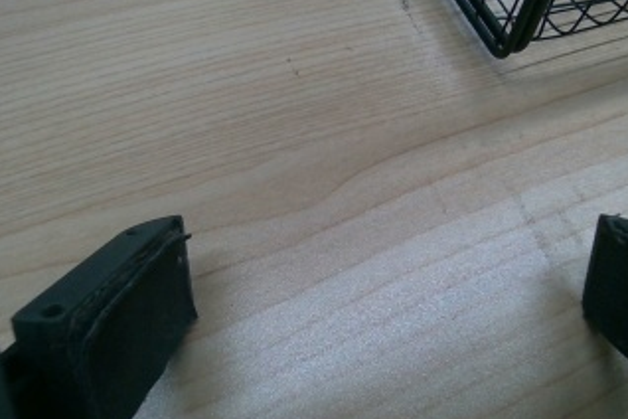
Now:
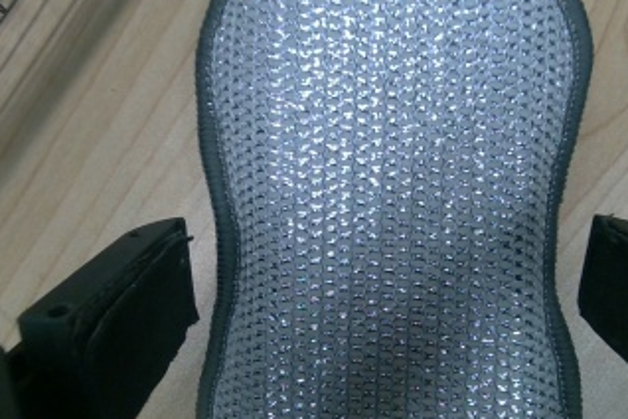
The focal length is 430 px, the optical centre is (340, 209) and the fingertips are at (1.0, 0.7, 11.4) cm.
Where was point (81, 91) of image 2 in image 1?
out of view
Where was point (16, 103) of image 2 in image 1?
[620, 65]
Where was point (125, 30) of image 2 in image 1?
out of view
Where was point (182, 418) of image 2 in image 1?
out of view
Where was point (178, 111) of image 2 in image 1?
out of view
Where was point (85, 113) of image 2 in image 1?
out of view
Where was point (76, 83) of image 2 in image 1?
out of view
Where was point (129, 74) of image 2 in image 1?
out of view
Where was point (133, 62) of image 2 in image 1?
out of view
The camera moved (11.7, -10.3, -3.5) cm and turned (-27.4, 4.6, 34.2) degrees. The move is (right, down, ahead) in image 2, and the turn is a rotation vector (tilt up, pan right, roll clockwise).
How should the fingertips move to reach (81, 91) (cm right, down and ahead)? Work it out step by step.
Same point in image 1: out of view, so can't triangulate
Depth by eye ≈ 12.5 cm
Right of the camera = (x − centre x) × depth ÷ focal length = (81 − 340) × 12.5 ÷ 430 = -7.5 cm
Down from the camera = (y − centre y) × depth ÷ focal length = (91 − 209) × 12.5 ÷ 430 = -3.4 cm
From the fingertips = (right, down, depth) − fingertips = (-7.5, -3.4, 12.5) − (1.0, 0.7, 11.4) = (-8.5, -4.1, 1.1) cm
If I closed now, would that point be between the fingertips? no
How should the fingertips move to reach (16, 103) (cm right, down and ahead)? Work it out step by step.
Same point in image 1: (620, 65)
Lens distortion: small
Corrected for the turn = (620, 65) rotated by (27.4, -4.6, -34.2) degrees = (436, -419)
Disparity in y = -419 − 103 = -522 px
Pixels from centre = -419 − 209 = -628 px
Depth = (focal length × move down − pixels from centre × move ahead) ÷ disparity = (430 × (-10.3) − (-628) × (-3.5)) ÷ (-522) = (-4429 − 2198) ÷ (-522) = -6627 ÷ (-522) = 12.7 cm
Right of the camera = (x − centre x) × depth ÷ focal length = (16 − 340) × 12.7 ÷ 430 = -9.6 cm
Down from the camera = (y − centre y) × depth ÷ focal length = (103 − 209) × 12.7 ÷ 430 = -3.1 cm
From the fingertips = (right, down, depth) − fingertips = (-9.6, -3.1, 12.7) − (1.0, 0.7, 11.4) = (-10.6, -3.8, 1.3) cm
If I closed now, would that point be between the fingertips? no
